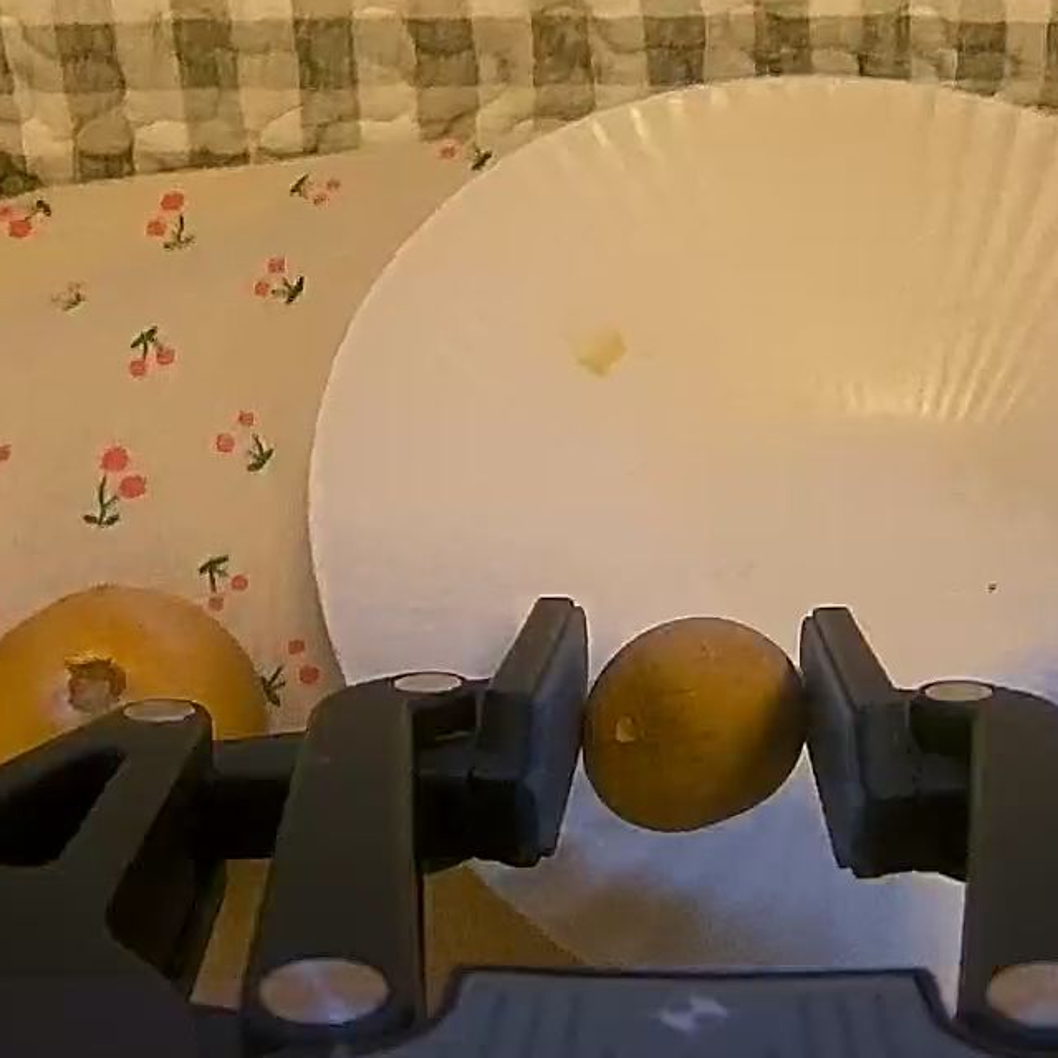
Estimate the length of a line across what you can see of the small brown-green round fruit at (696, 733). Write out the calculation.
Actual size ≈ 2.4 cm
Edges: (696, 618), (696, 830)
Size in pixels = 830 − 618 = 212 px
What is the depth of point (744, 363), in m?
0.255
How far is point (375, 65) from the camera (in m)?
0.303
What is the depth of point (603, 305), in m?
0.247
